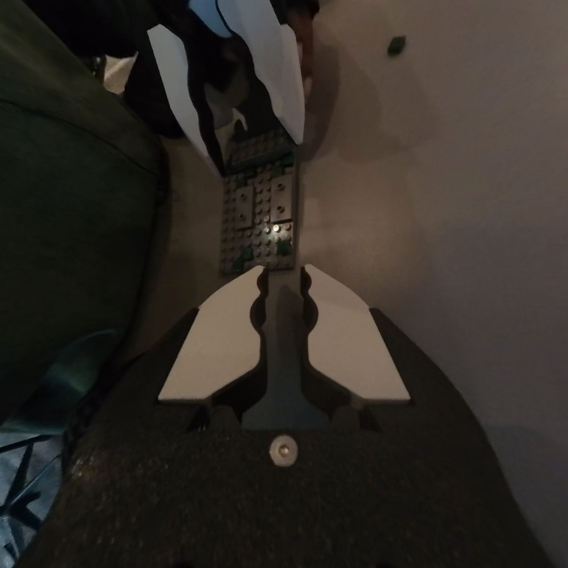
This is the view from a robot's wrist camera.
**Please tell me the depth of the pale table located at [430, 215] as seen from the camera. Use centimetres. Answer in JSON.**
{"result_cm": 12.8}

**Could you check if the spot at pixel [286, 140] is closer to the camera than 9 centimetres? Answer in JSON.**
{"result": false}

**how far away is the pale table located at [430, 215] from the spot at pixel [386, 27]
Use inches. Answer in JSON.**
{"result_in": 5.5}

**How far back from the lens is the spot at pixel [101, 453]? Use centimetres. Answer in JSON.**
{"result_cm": 5.2}

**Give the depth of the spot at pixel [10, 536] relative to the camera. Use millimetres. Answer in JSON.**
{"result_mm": 1270}

